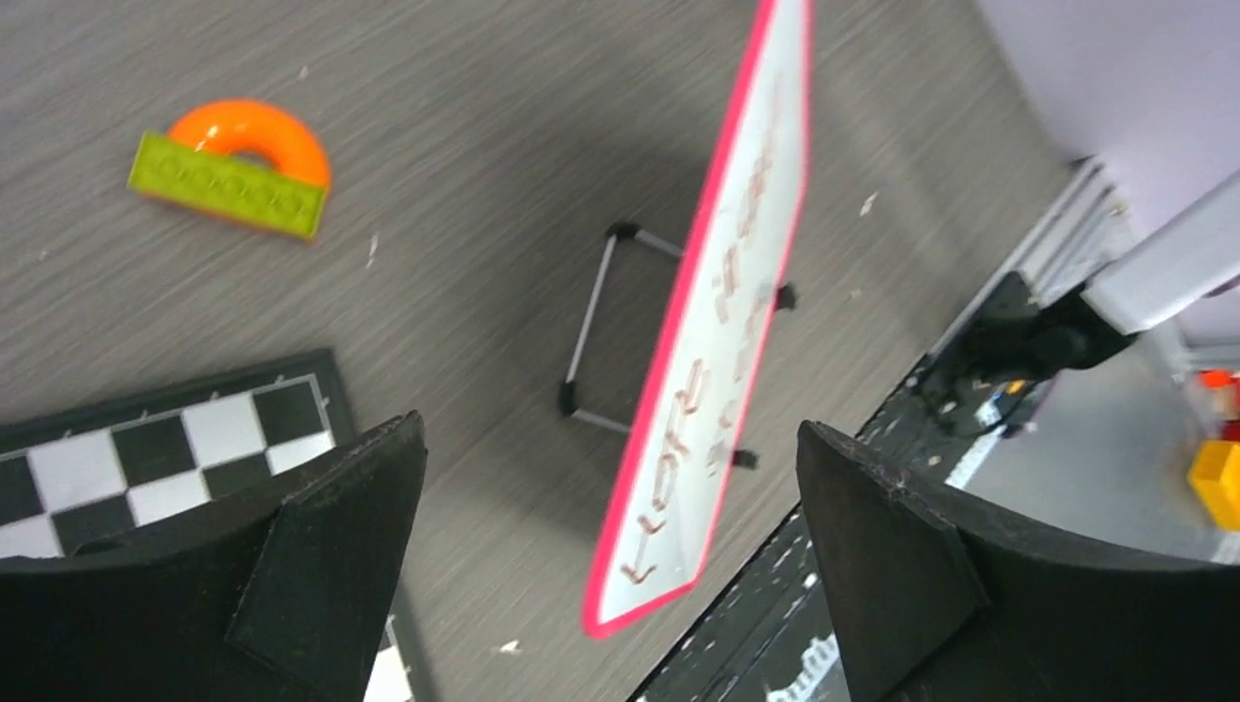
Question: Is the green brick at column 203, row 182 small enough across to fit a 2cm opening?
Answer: No.

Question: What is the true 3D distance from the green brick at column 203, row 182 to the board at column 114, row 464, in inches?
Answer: 6.6

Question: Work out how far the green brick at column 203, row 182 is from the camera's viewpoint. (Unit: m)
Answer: 0.365

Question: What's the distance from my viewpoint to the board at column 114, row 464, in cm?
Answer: 34.8

